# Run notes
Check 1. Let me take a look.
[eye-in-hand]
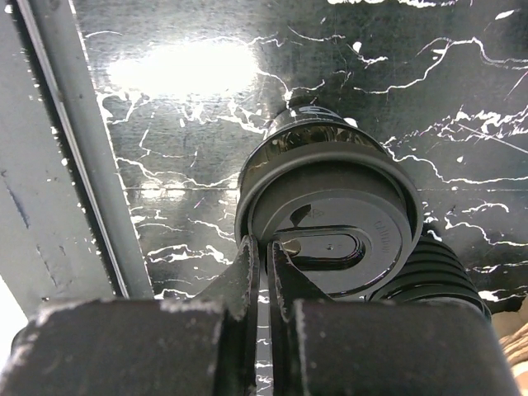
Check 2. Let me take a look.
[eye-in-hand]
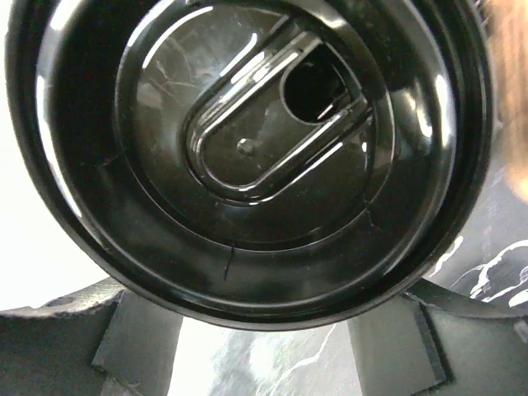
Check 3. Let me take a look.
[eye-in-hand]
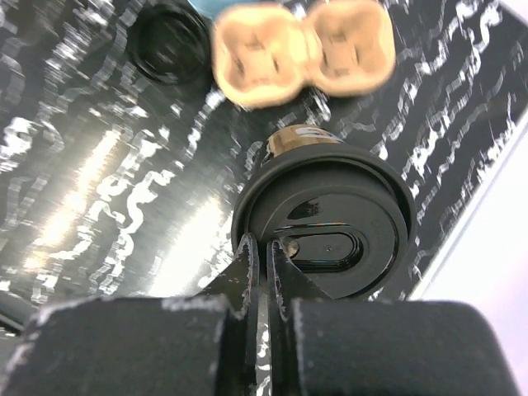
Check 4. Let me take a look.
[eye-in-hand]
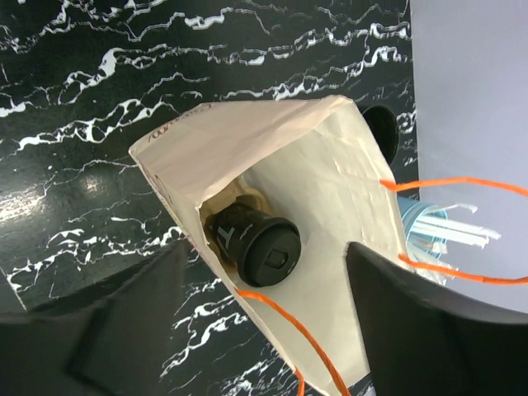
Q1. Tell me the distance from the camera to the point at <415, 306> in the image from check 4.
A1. ~7.5 centimeters

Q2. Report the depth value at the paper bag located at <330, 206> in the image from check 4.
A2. ~31.4 centimeters

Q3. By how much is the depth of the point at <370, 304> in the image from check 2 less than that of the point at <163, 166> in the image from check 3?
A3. 34.8 centimeters

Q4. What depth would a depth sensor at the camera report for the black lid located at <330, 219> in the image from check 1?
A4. ~13.7 centimeters

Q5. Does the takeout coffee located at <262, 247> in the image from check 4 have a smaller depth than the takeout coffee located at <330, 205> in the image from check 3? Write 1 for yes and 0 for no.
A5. 0

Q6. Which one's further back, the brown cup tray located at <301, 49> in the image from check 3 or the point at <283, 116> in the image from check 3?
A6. the point at <283, 116> in the image from check 3

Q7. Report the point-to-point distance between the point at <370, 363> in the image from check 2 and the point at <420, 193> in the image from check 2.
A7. ~5.9 centimeters

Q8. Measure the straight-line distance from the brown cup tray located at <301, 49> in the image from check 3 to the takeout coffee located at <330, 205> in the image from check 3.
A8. ~30.0 centimeters

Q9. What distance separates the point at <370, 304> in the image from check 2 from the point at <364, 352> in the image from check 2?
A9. ~4.0 centimeters

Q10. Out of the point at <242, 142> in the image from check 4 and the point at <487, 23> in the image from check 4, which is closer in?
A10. the point at <242, 142> in the image from check 4

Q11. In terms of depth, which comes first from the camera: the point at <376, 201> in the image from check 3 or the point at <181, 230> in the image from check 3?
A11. the point at <376, 201> in the image from check 3

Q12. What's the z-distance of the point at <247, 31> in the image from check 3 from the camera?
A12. ~38.0 centimeters

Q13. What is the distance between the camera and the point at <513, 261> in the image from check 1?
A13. ~31.3 centimeters

